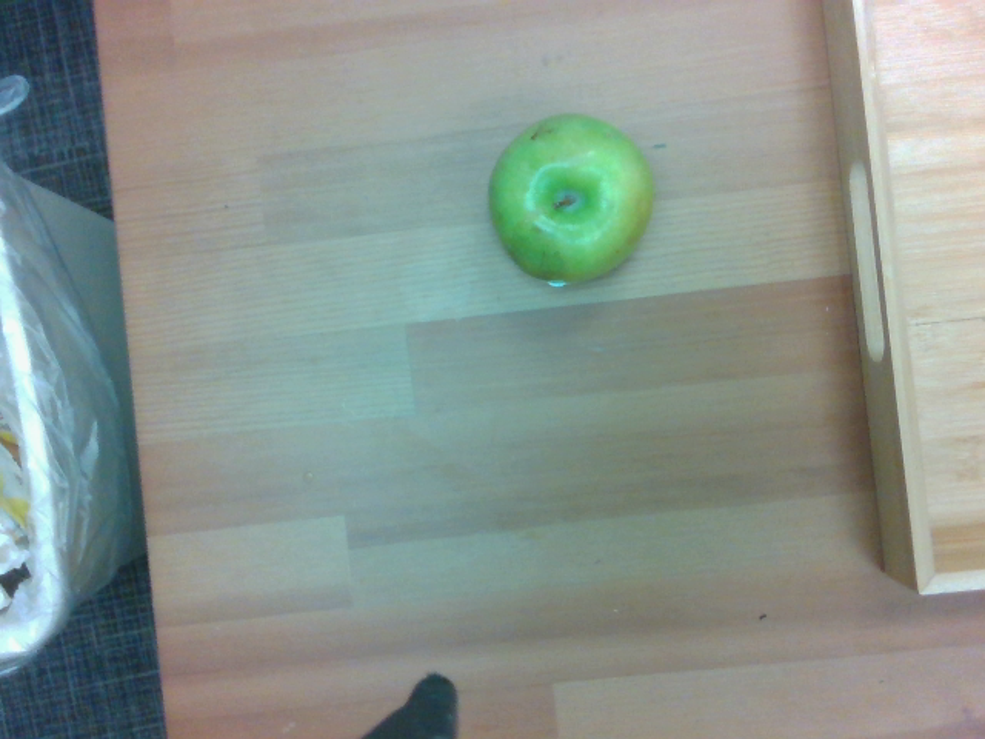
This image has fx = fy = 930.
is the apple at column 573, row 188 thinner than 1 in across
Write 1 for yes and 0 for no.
0

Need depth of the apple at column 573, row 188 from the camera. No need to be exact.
36 cm or so.

